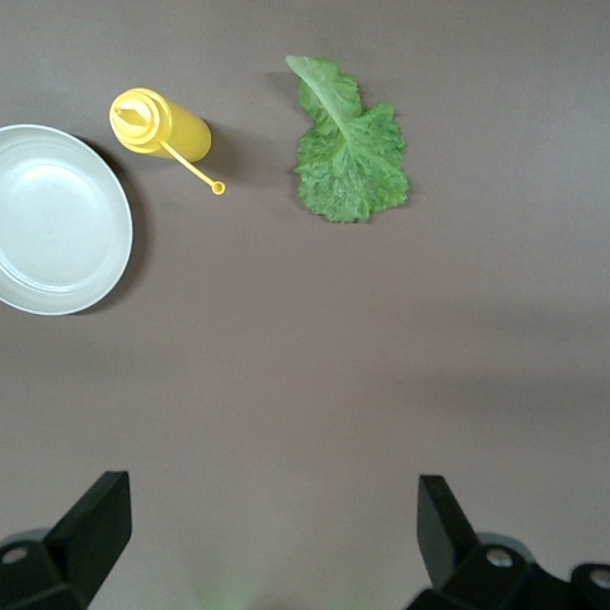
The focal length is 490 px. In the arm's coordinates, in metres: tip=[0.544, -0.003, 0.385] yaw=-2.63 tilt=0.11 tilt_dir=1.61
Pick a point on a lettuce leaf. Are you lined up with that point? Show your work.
Lettuce leaf: at (351, 153)
Where the gripper would land: (314, 287)
Gap right in the image ~ 0.040 m
Gap up in the image ~ 0.138 m
Image right, in the arm's axes = (cos(yaw), sin(yaw)) = (cos(-2.63), sin(-2.63)) = (-0.872, -0.490)
Image up, in the arm's axes = (-sin(yaw), cos(yaw)) = (0.490, -0.872)
Move = gap right * image right + gap up * image up = 0.040 * (-0.872, -0.490) + 0.138 * (0.490, -0.872) = (0.033, -0.140) m
Target = tip + move = (0.544, -0.003) + (0.033, -0.140) = (0.577, -0.143) m
Distance to move = sqrt(0.033**2 + (-0.140)**2) = 0.144 m
Lined up (within 0.02 m)? 0.144 >= 0.02, so no
